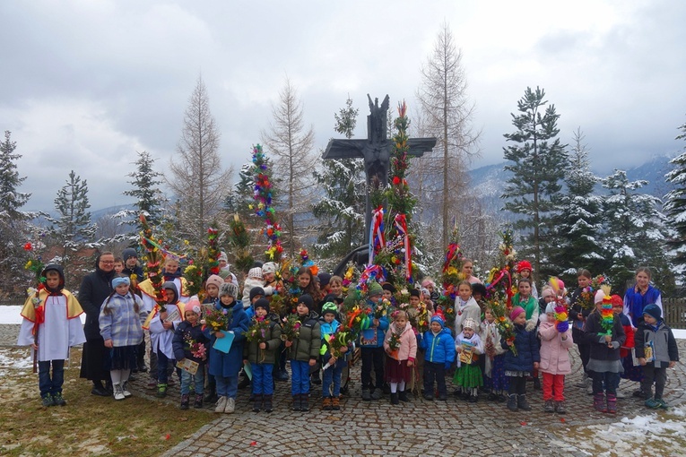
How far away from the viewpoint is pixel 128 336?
6.76m

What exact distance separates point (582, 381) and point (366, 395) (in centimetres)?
394

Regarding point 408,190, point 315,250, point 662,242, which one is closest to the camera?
point 408,190

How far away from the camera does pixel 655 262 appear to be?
82.9 feet

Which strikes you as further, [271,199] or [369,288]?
[271,199]

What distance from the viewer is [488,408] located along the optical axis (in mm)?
6551

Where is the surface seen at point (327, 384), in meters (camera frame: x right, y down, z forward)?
(-0.21, 2.14, 6.44)

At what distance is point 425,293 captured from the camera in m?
7.73

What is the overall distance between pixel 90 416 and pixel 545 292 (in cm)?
644

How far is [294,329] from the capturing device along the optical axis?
20.4 feet

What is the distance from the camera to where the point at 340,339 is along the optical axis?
6.21 metres

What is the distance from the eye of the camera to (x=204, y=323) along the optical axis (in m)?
6.21

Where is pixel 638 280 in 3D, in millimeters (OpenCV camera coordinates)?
(4463, 778, 7113)

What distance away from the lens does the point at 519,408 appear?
257 inches

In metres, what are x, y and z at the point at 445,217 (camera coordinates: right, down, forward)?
(4.54, -0.50, 20.94)

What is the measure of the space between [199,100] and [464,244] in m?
18.2

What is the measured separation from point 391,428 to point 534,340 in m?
2.42

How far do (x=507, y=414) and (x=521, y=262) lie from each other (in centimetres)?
254

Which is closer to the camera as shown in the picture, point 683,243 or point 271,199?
point 271,199

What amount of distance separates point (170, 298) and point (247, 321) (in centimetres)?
141

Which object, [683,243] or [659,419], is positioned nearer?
[659,419]

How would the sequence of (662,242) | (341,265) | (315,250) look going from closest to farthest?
(341,265)
(315,250)
(662,242)

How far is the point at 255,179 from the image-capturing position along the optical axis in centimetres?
838
